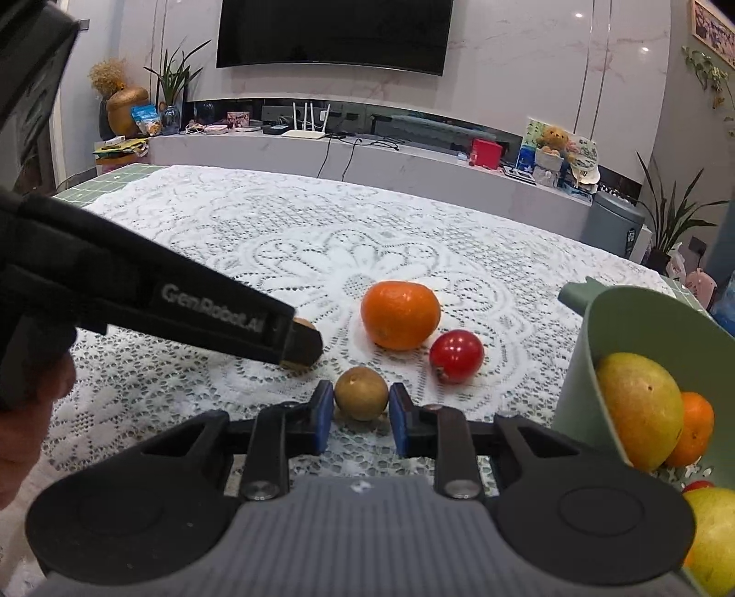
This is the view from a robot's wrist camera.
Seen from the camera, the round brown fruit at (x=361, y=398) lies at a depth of 5.5 inches.
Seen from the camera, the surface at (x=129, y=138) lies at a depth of 64.8 inches.
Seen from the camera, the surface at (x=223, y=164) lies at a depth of 63.1 inches.
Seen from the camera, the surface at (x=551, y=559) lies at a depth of 1.3 inches.
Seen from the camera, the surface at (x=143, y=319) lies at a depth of 2.4 inches.
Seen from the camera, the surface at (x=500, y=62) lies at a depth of 48.8 inches.
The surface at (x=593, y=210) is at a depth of 46.3 inches.
